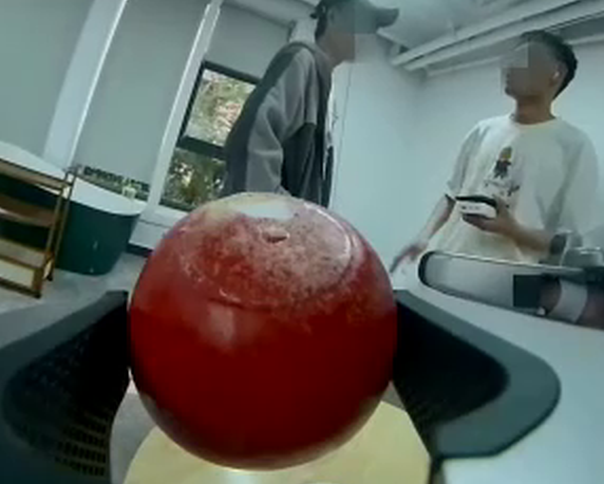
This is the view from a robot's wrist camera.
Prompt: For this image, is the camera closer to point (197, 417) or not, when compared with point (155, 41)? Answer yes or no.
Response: Yes.

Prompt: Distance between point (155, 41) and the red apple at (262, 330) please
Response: 3.09 metres.

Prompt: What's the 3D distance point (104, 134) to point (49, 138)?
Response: 0.49 metres.

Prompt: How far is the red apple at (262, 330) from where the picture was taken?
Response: 0.07 metres.

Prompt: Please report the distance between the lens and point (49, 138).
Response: 2.12 metres.

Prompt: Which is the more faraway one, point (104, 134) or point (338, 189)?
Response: Point (338, 189).

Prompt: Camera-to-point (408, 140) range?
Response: 3.19 metres.

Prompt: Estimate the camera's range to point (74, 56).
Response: 1.97 metres.

